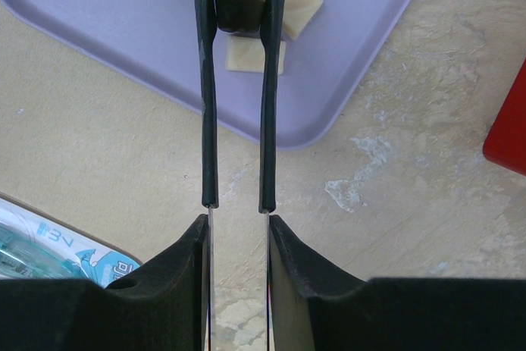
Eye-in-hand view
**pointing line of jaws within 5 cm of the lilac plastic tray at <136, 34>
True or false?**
False

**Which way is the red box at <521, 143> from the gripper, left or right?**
Right

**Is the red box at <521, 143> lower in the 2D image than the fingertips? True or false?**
False

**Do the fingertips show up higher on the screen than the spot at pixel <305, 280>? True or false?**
True

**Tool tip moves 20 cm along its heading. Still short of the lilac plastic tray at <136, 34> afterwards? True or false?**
False

